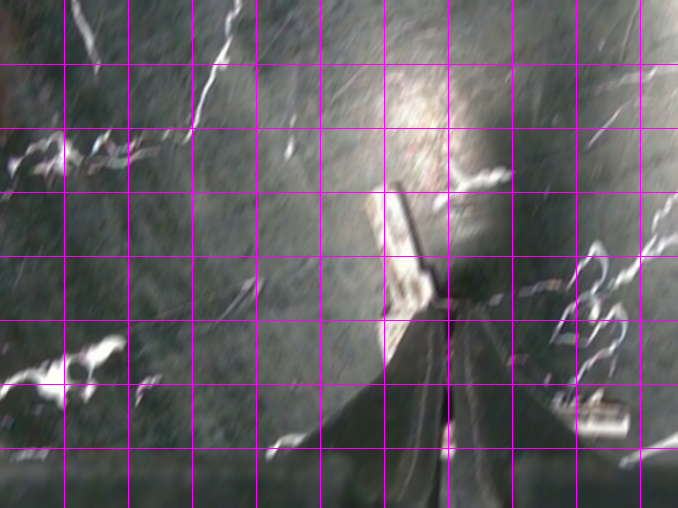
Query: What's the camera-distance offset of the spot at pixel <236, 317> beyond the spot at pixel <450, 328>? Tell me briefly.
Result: by 1.5 inches
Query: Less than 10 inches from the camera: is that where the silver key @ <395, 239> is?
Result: yes
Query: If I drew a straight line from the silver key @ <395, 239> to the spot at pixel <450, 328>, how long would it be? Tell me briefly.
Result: The distance is about 1.0 inches.
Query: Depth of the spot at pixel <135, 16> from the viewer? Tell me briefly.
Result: It's about 6.2 inches away.
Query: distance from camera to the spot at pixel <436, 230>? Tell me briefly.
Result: It's 5.9 inches away.
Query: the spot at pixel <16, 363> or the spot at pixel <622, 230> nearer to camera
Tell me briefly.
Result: It's the spot at pixel <622, 230>.
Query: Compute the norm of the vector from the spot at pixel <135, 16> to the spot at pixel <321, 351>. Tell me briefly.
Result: Just about 3.0 inches.
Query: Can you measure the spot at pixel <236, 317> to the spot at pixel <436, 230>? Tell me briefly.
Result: They're about 1.9 inches apart.
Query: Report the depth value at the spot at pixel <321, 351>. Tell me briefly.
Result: Looks like 6.5 inches.
